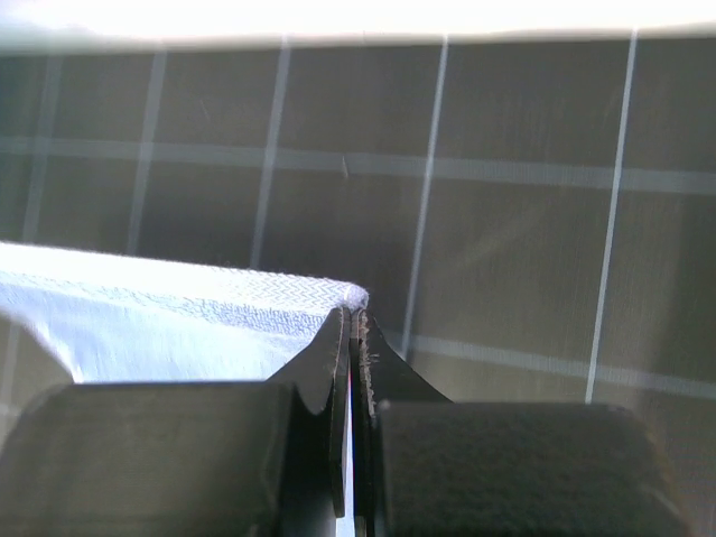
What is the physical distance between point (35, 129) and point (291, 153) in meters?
0.232

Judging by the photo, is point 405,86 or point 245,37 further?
point 245,37

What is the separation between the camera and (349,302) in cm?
14.8

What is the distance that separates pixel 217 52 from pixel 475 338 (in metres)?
0.264

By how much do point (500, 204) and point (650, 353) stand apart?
0.369 feet

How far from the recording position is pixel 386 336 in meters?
0.269

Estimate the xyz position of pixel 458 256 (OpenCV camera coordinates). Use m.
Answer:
(0.060, -0.007, 0.260)

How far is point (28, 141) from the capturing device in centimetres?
35.7

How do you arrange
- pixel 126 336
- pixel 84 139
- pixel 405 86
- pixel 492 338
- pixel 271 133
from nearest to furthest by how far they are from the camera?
1. pixel 126 336
2. pixel 492 338
3. pixel 405 86
4. pixel 271 133
5. pixel 84 139

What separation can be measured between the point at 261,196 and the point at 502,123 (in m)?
0.160

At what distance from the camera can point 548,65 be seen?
0.250m

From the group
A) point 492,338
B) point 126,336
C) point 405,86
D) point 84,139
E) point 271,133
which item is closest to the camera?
point 126,336

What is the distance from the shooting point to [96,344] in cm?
23.7

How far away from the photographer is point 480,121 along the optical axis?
0.260 m

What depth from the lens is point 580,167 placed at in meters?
0.244

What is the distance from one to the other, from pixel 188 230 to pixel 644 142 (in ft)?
0.949

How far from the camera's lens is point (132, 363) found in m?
0.234

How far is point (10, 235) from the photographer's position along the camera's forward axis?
358mm

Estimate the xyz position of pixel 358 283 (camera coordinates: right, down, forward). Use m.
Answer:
(0.000, 0.009, 0.276)

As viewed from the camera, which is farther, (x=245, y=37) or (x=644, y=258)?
(x=245, y=37)

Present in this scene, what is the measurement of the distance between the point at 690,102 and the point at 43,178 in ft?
1.470

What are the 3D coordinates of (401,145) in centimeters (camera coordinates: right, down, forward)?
(2.7, -7.7, 27.2)

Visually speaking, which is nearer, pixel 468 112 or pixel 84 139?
pixel 468 112
